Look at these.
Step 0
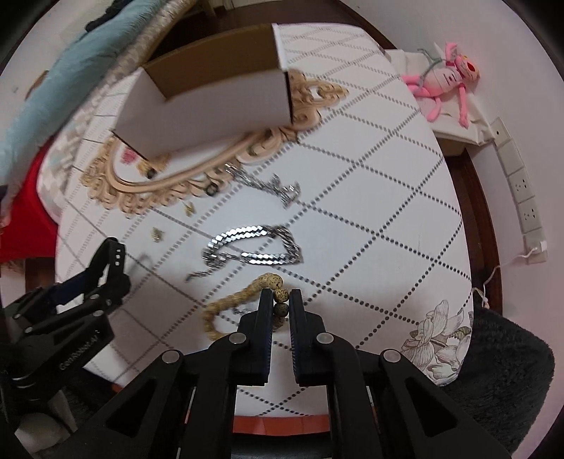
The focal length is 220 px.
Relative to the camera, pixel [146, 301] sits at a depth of 0.179 m.
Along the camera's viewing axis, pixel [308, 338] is 0.076 m out.
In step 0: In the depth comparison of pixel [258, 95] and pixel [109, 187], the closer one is pixel [258, 95].
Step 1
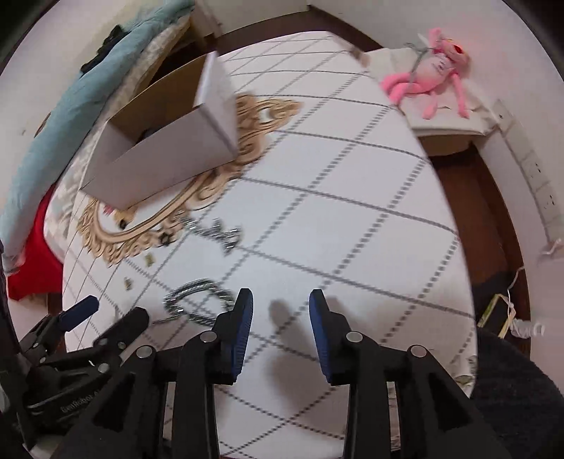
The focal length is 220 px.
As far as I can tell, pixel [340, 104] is 0.179 m from the camera.
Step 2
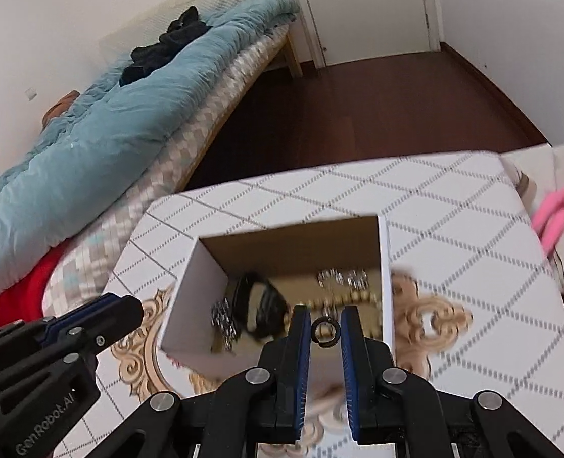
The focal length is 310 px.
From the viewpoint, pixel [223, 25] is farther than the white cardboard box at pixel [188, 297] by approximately 0.850 m.
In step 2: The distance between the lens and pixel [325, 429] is 0.202 m.
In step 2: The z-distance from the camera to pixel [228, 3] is 1.603 m.
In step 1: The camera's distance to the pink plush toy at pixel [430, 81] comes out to 0.397 m.
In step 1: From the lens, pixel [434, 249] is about 0.126 m away.
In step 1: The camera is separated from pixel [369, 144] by 0.160 m.
